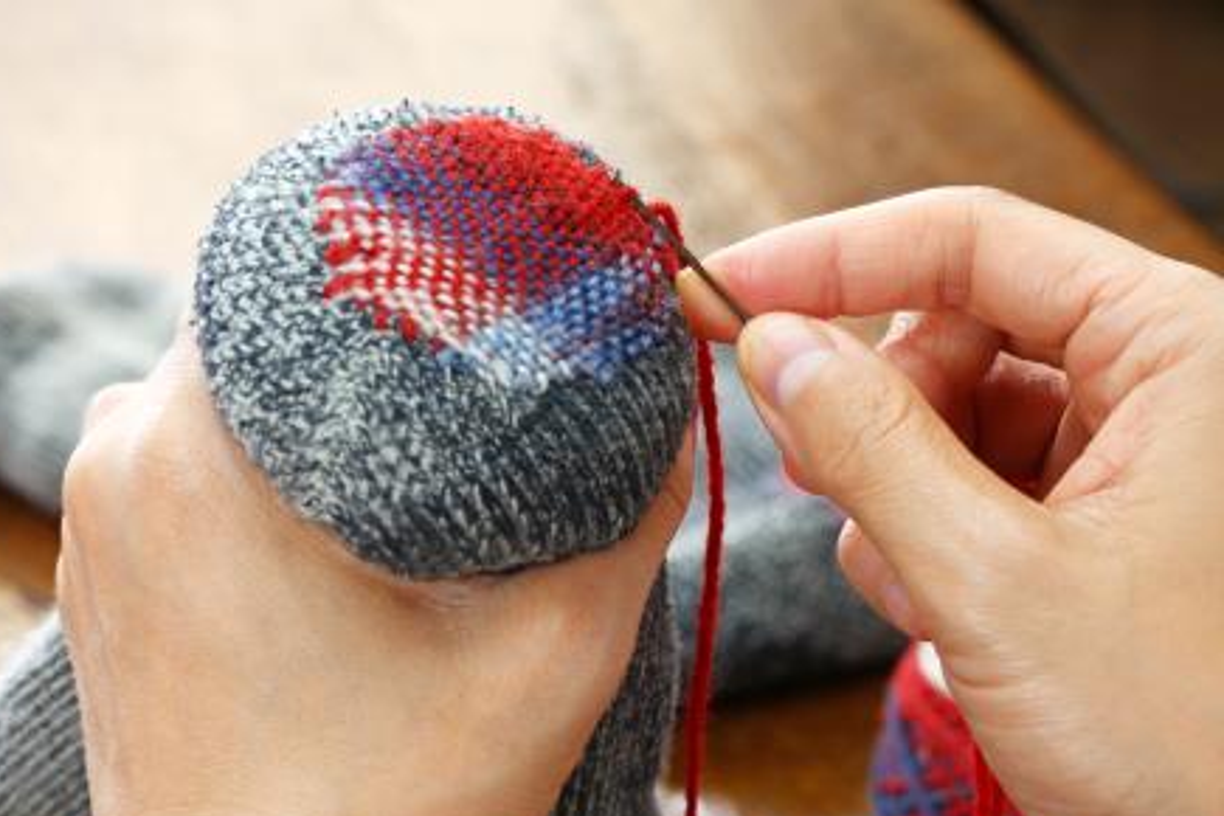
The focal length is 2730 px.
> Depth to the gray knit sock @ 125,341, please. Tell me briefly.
Measured from the camera, the gray knit sock @ 125,341 is 64 centimeters away.
